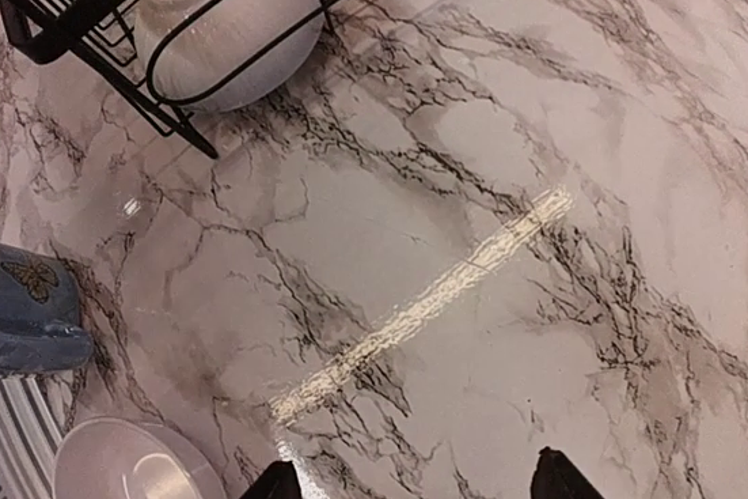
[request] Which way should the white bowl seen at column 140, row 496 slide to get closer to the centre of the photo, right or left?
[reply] right
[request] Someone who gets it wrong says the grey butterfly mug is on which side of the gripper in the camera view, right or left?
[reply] right
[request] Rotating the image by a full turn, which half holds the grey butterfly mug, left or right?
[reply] left
